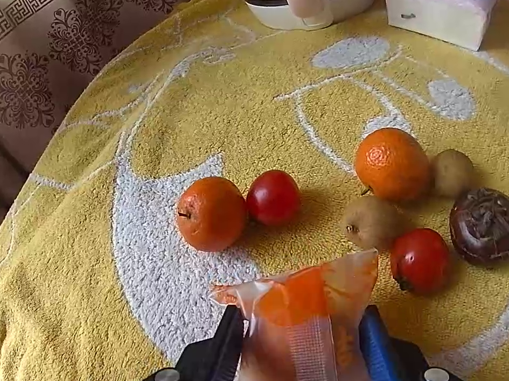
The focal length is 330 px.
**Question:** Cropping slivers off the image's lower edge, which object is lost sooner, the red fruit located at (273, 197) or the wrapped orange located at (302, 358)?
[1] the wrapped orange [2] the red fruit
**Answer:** 1

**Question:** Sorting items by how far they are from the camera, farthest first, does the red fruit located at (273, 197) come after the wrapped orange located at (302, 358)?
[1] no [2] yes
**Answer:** 1

